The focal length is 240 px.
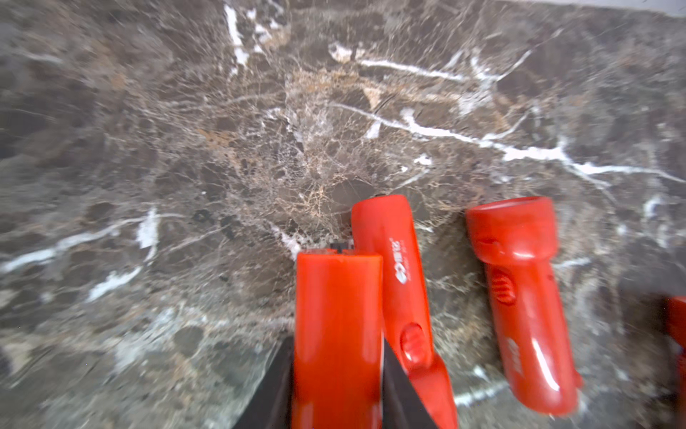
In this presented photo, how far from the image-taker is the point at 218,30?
158mm

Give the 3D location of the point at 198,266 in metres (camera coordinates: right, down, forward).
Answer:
(-0.083, 0.030, 0.145)

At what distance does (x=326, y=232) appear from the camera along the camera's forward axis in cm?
15.9

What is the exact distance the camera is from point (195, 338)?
0.14m

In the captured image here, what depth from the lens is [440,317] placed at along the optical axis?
0.17m

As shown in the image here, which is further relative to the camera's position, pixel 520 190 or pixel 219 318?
pixel 520 190

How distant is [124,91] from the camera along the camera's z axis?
0.15 meters

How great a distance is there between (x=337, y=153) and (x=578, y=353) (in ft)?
0.76

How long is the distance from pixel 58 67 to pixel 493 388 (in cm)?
34.0

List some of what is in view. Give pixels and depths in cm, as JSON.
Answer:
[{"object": "red flashlight", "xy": [337, 297], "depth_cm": 7.2}]

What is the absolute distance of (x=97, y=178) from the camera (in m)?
0.14

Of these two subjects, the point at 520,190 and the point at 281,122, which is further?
the point at 520,190

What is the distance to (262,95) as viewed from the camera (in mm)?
159

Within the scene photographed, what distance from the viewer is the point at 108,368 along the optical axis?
0.436 feet

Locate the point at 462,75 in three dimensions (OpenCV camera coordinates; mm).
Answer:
(97, -99, 185)

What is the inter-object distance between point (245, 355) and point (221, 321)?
0.02 m

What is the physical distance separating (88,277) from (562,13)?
39.3cm
